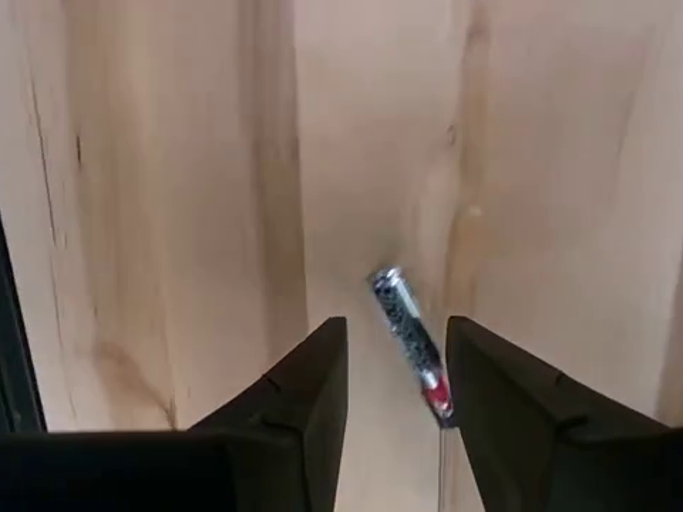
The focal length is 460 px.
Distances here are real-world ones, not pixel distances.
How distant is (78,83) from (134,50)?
0.063ft

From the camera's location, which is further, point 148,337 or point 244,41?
point 148,337

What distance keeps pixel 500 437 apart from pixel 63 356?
136 mm

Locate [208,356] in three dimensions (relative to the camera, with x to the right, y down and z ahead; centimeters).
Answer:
(-3.8, 2.9, 13.4)

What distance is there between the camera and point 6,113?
131 mm

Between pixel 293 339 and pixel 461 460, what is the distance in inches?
2.19

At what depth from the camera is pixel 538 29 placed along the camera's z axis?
0.093 metres

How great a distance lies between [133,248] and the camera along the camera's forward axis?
0.131m

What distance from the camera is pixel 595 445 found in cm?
5.0

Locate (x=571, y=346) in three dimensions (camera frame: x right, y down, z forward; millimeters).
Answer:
(55, 22, 107)

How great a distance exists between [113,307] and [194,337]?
1.06 inches

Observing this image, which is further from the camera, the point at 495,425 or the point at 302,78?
the point at 302,78

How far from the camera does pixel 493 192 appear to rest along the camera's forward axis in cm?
10.4

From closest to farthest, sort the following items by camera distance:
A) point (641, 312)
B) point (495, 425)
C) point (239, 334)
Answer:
point (495, 425), point (641, 312), point (239, 334)

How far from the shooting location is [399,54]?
0.101 meters

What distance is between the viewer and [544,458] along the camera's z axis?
0.060 metres

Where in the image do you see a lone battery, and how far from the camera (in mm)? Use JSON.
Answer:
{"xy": [409, 342], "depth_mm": 116}

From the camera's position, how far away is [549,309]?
0.107 metres
